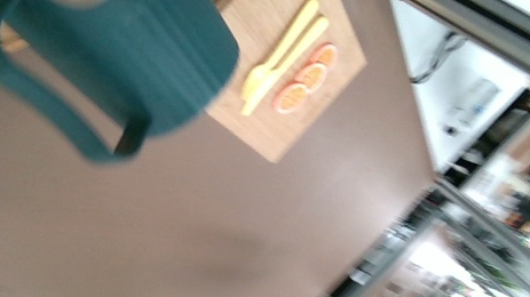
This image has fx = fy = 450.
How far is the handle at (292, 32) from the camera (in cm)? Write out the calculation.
Real size ≈ 10.1 cm
Edges: (269, 65), (316, 0)
Apparent size = √((316 − 269)² + (65 − 0)²) = 80 px
Distance = focal length × real size ÷ apparent size = 450 × 10.1 ÷ 80 = 56.8 cm
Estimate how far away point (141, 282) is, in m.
0.808
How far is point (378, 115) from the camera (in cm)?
98.5
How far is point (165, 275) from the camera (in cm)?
84.8
